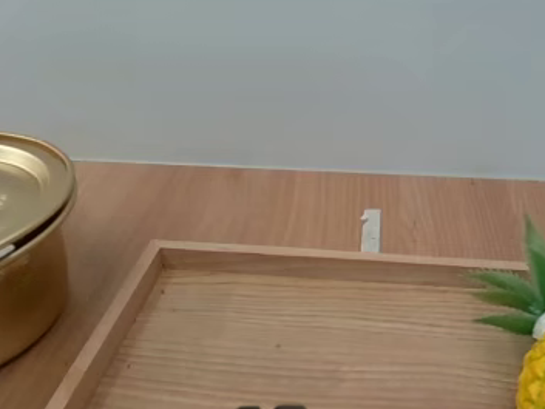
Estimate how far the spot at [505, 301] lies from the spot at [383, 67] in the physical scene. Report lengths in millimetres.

218 millimetres

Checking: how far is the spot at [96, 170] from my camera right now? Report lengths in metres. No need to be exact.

0.51 metres

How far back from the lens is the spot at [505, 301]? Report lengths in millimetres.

284 millimetres

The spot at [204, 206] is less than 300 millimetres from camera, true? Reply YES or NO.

NO

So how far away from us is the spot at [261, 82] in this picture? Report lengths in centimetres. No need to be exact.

46 centimetres

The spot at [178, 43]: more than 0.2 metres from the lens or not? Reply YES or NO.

YES

